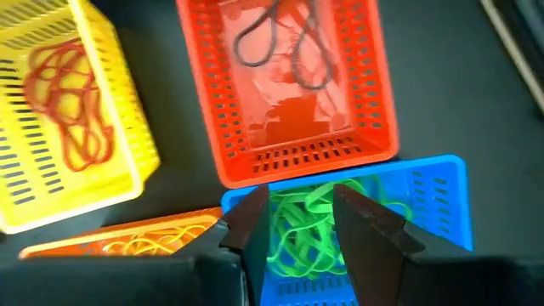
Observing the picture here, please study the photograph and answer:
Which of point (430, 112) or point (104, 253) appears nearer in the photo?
point (430, 112)

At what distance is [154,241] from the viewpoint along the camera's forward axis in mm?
237

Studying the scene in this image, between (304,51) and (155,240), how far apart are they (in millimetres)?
202

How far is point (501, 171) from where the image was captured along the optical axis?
220 millimetres

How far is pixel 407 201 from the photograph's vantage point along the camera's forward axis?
225 mm

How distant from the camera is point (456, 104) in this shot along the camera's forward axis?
0.22 meters

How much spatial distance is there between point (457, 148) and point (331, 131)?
103 millimetres

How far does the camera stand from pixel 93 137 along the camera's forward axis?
23.9 cm

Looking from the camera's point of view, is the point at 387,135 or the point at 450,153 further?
the point at 450,153

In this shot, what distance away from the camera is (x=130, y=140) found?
190 millimetres

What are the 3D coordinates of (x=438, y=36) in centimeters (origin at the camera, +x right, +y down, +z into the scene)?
(13.0, -9.0, 21.2)

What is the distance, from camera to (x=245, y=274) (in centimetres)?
6.2

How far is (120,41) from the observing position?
0.761ft

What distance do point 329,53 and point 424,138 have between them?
0.10 m

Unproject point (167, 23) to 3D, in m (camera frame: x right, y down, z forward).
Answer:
(-0.086, -0.107, 0.227)

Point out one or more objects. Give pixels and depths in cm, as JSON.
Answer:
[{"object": "green-filled blue basket", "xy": [433, 200], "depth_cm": 19.6}]

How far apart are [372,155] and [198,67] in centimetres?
12.1

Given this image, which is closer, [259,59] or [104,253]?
[259,59]
